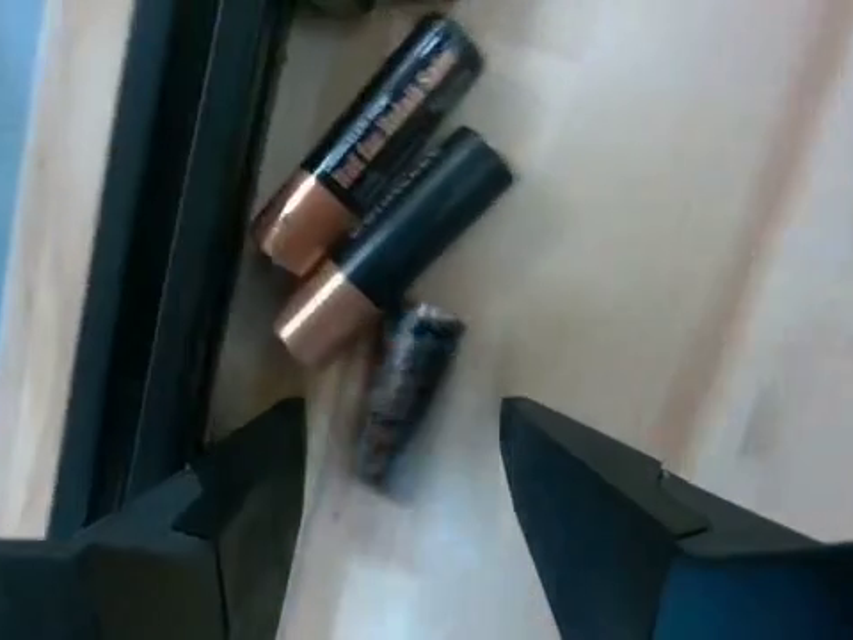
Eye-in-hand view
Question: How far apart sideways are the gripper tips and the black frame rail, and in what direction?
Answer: left by 0.040 metres

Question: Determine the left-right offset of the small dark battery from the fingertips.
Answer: left by 0.003 metres

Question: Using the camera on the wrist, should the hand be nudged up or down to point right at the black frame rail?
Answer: up

